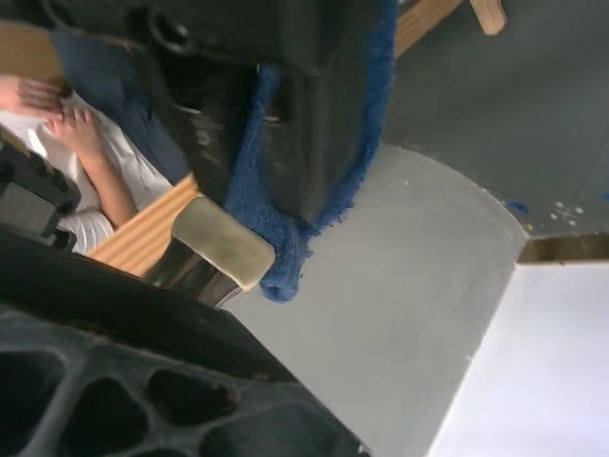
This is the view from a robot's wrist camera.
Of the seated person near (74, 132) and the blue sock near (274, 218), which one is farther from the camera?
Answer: I'd go with the seated person.
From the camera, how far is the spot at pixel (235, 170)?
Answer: About 7.0 cm from the camera.
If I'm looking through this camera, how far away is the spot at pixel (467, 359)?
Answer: 86.6 cm.
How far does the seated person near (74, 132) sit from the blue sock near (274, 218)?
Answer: They're about 90.0 cm apart.
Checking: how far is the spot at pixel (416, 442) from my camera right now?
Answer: About 77.3 cm.
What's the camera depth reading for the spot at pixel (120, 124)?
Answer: I'd estimate 88.2 cm.
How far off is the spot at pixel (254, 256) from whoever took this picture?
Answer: Depth: 7.5 cm.
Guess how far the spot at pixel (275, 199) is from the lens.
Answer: 7.5 cm.
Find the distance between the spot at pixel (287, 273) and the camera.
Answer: Estimated at 8.3 cm.
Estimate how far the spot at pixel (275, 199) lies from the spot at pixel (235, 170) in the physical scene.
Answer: Somewhere around 1.0 cm.
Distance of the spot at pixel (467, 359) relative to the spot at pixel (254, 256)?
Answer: Roughly 92.7 cm.
